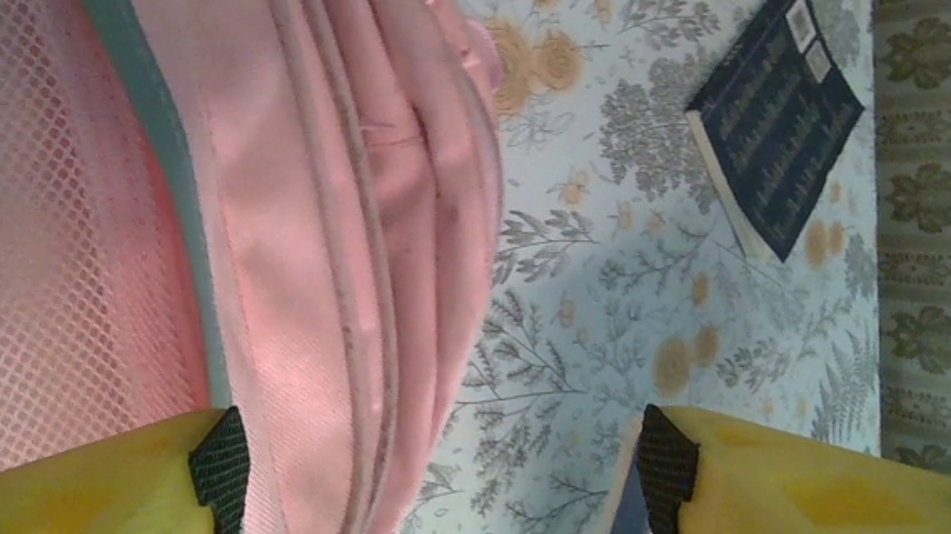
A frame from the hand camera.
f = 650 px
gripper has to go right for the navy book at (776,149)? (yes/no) Yes
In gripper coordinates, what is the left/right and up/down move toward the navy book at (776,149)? Right 23.9cm, down 9.4cm
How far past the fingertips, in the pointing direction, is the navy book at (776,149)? 35.4cm
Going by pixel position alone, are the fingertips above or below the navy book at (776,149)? Below
